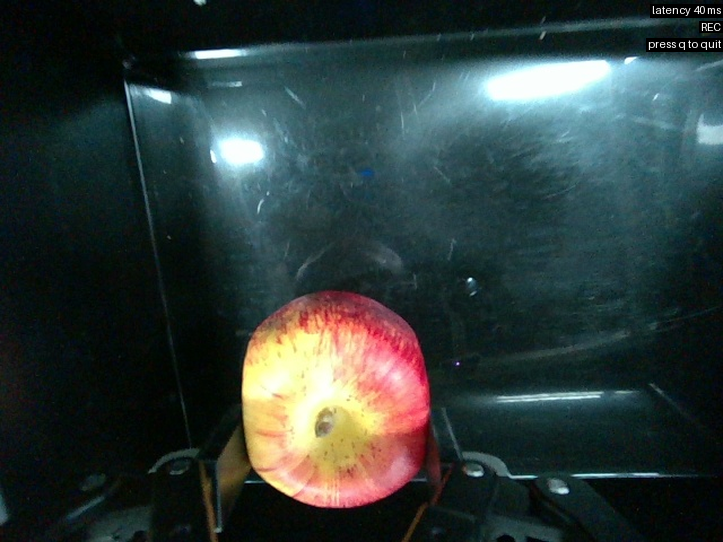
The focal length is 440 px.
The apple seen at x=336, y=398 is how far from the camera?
About 13.4 centimetres from the camera.

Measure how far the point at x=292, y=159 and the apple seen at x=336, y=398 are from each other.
Straight line: 11.0 centimetres.

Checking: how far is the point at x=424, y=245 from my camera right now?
Its depth is about 20.1 centimetres.

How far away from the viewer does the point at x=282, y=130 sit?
It's roughly 19.1 centimetres from the lens.

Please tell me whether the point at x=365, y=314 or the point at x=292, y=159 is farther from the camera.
That would be the point at x=292, y=159.

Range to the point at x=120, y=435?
17.6 centimetres, roughly.

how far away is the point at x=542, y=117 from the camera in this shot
About 18.2 centimetres from the camera.

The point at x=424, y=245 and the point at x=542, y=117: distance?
About 7.3 centimetres apart.

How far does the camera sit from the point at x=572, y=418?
Depth: 21.9 centimetres.

